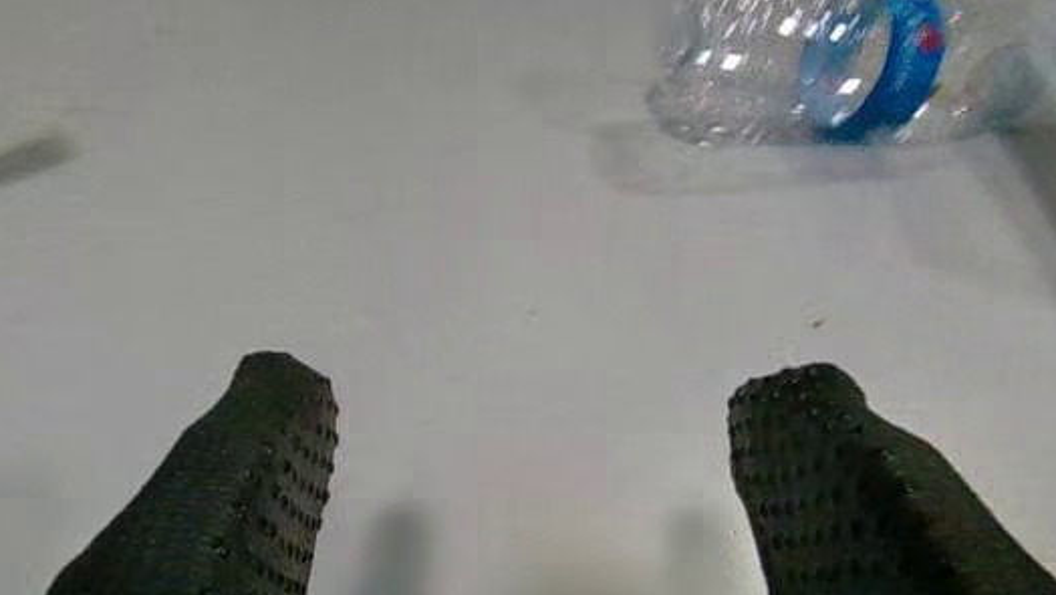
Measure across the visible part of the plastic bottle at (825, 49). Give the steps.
Actual size ≈ 13.7 cm
Edges: (666, 49), (1024, 49)
Size in the image = 1024 - 666 = 358 px
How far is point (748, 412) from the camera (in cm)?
9.9
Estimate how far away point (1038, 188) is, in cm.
28.0
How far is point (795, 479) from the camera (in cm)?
8.7
